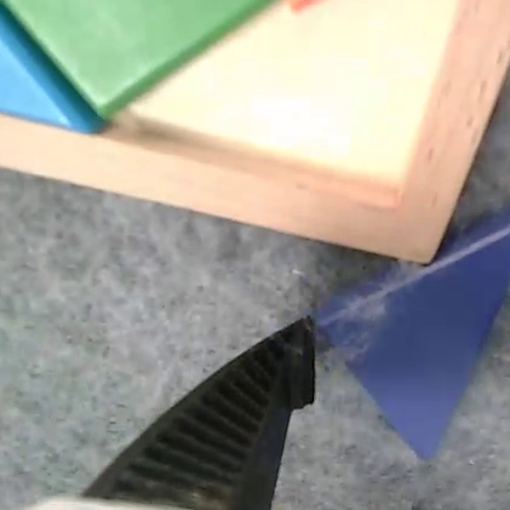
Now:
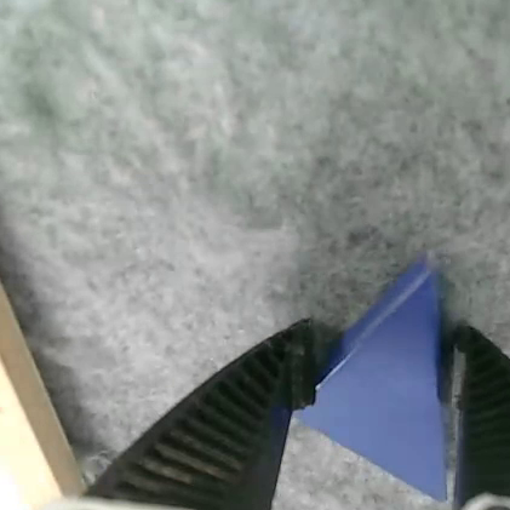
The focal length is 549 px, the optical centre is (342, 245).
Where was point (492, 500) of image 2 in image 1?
on the gripper
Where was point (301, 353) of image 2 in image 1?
on the gripper
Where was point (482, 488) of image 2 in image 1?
on the gripper
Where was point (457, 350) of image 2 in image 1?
on the gripper
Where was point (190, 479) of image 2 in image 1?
on the gripper
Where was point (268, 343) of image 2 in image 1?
on the gripper
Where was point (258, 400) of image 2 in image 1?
on the gripper
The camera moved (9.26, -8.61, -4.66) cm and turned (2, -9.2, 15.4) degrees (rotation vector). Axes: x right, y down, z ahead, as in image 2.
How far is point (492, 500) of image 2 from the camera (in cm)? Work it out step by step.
Same point in image 1: it moves with the camera, so can't triangulate
Depth ≈ 7.5 cm
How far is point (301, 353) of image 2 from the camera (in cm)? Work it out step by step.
Same point in image 1: it moves with the camera, so can't triangulate
Depth ≈ 10.7 cm
